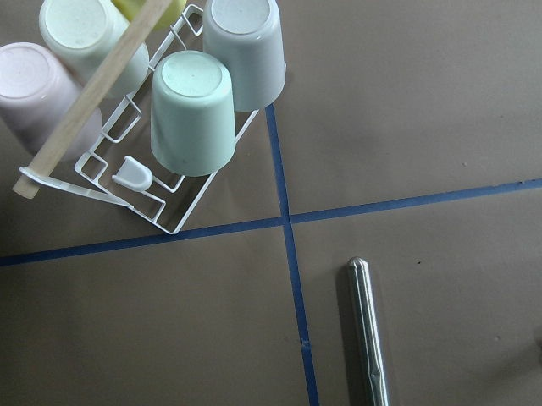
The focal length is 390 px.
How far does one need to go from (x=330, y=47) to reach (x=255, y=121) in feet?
0.397

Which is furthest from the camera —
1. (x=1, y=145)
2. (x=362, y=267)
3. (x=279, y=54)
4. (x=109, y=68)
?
(x=1, y=145)

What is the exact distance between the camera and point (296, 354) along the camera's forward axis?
1.366ft

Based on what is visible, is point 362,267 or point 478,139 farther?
point 478,139

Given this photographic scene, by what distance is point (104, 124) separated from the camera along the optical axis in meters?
0.436

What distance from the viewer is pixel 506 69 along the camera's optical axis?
0.447 metres

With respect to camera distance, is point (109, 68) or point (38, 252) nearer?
point (109, 68)

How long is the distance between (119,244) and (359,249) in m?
0.259

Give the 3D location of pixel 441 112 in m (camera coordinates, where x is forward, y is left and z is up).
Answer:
(0.442, -0.191, 0.104)

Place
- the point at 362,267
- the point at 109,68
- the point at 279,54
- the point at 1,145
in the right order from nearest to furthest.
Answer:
the point at 109,68 < the point at 279,54 < the point at 362,267 < the point at 1,145

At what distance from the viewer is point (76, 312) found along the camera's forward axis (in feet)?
1.374

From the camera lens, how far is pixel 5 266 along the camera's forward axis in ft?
1.387

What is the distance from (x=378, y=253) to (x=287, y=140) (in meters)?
0.158

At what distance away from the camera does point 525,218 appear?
0.431m

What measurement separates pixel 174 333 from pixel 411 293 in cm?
25.7

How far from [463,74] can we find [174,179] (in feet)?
1.133

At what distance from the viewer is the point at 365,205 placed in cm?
43.3

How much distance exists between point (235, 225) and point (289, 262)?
7.1cm

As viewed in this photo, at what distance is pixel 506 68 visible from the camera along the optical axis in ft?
1.466

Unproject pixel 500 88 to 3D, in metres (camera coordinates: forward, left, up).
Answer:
(0.444, -0.259, 0.133)

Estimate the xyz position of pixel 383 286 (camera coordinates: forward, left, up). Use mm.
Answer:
(424, -120, -87)

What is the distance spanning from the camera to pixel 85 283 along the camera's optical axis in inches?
16.61

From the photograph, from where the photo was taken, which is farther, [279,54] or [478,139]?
[478,139]
